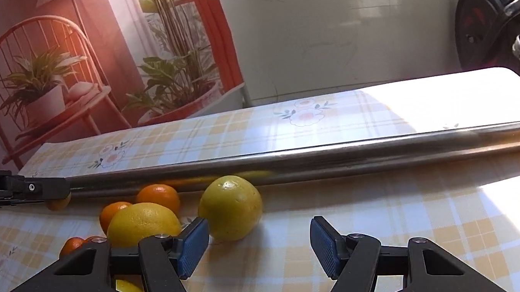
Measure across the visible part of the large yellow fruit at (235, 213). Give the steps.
Actual span ~ 4.2 cm
Edge pixels: (208, 186), (251, 229)
Apparent span = sqrt((251 - 208)**2 + (229 - 186)**2) = 61 px
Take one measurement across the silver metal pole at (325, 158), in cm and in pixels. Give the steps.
Actual span ~ 2.6 cm
Edge pixels: (324, 144), (328, 178)
Apparent span = sqrt((328 - 324)**2 + (178 - 144)**2) = 34 px
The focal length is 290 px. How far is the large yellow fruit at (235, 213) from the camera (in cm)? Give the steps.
Distance = focal length * actual span / apparent span = 290 * 4.2 / 61 = 20.0 cm
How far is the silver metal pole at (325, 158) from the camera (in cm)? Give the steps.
Distance = focal length * actual span / apparent span = 290 * 2.6 / 34 = 22.2 cm
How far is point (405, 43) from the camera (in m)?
1.14
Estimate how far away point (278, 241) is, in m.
0.20
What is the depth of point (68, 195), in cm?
19.9
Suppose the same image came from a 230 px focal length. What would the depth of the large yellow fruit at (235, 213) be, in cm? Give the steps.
Distance = focal length * actual span / apparent span = 230 * 4.2 / 61 = 15.8 cm
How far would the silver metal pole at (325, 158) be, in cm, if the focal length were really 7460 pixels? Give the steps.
Distance = focal length * actual span / apparent span = 7460 * 2.6 / 34 = 570.5 cm
